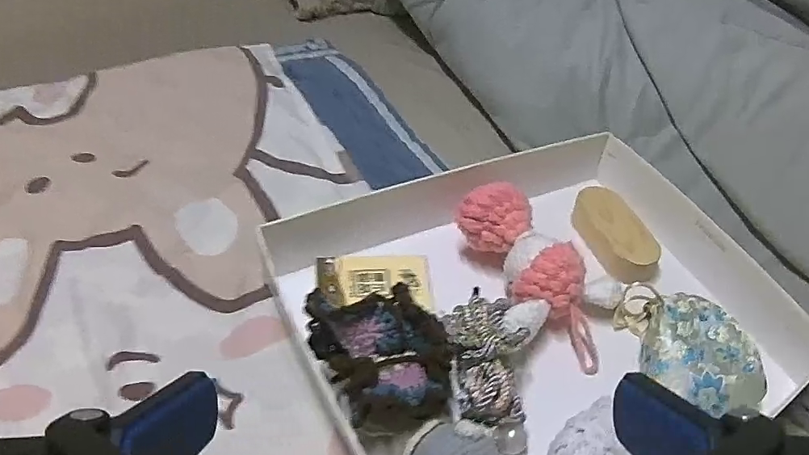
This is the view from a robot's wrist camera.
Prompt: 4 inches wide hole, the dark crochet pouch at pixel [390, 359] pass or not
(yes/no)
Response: yes

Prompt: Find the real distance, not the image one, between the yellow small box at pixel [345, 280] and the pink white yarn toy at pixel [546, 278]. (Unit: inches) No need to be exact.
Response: Somewhere around 5 inches.

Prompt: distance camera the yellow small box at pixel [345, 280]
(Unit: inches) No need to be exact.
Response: The depth is 15 inches.

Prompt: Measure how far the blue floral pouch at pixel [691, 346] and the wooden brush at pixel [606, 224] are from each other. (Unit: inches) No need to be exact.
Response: Straight line: 5 inches.

